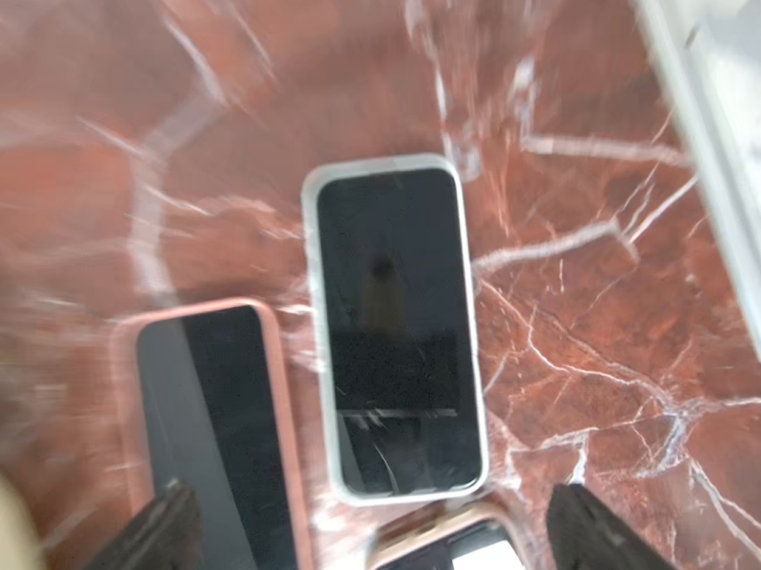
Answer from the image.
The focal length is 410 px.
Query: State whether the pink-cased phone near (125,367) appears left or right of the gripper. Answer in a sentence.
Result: To line up with the pink-cased phone near (125,367), the gripper must shift left.
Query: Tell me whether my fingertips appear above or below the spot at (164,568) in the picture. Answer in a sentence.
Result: In the picture, the fingertips are above the spot at (164,568).
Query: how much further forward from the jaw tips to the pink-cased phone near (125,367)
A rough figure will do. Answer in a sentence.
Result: Along the tool axis, the pink-cased phone near (125,367) sits beyond the tool tip by 101 millimetres.
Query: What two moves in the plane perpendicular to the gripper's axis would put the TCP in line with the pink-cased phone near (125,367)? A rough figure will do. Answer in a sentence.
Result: In the gripper frame, pointing the fingers straight at the pink-cased phone near (125,367) calls for a shift of 127 millimetres to the left and 48 millimetres down.
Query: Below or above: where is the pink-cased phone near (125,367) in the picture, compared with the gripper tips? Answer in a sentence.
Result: The pink-cased phone near (125,367) appears above the gripper tips in the picture.
